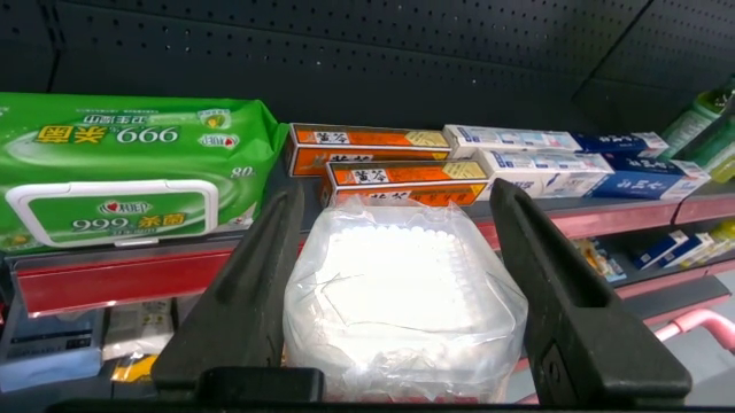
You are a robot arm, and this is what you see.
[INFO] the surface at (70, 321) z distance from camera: 0.583 m.
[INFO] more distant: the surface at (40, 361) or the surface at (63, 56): The surface at (40, 361).
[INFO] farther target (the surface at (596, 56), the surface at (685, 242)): The surface at (685, 242).
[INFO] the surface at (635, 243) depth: 1.102 m.
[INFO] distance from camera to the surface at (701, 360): 1.545 m.
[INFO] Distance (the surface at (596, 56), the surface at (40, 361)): 1.053 m.
